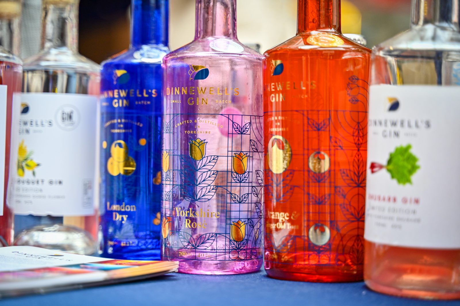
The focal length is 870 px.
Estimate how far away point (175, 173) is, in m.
0.747
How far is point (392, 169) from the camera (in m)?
0.654
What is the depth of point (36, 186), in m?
0.836
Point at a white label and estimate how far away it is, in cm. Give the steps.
Position in the image: (55, 154)
Edge pixels: (53, 215), (56, 93)
Size in the image = √((56 − 53)² + (215 − 93)²) = 122 px
Real size ≈ 11.7 cm
Depth = focal length × real size / size in the image = 870 × 11.7 / 122 = 83.4 cm
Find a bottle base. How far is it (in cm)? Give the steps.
Position in the image: (314, 276)
Edge pixels: (266, 273), (361, 278)
Size in the image = √((361 − 266)² + (278 − 273)²) = 95 px
Real size ≈ 7.7 cm
Depth = focal length × real size / size in the image = 870 × 7.7 / 95 = 70.5 cm
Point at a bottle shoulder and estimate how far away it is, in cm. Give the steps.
Position in the image: (319, 47)
Edge pixels: (265, 51), (369, 49)
Size in the image = √((369 − 265)² + (51 − 49)²) = 104 px
Real size ≈ 8.6 cm
Depth = focal length × real size / size in the image = 870 × 8.6 / 104 = 71.9 cm
